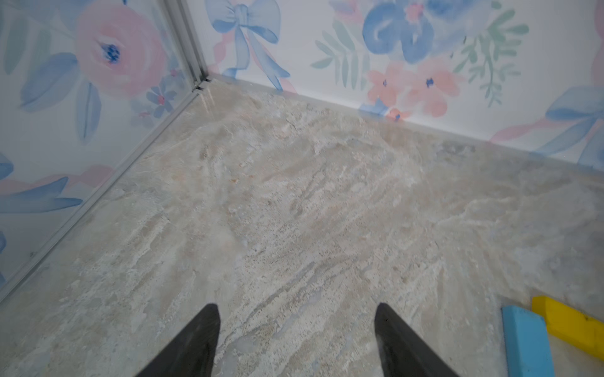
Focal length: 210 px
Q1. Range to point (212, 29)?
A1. The distance between the camera and point (212, 29) comes out to 39.8 cm.

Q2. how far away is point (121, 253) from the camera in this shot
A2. Point (121, 253) has a depth from the camera of 24.9 cm.

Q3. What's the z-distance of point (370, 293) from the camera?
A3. Along the camera's viewing axis, point (370, 293) is 23.4 cm out.

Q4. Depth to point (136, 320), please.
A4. Point (136, 320) appears at a camera distance of 21.5 cm.

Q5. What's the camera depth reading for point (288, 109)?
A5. The distance from the camera to point (288, 109) is 38.9 cm.

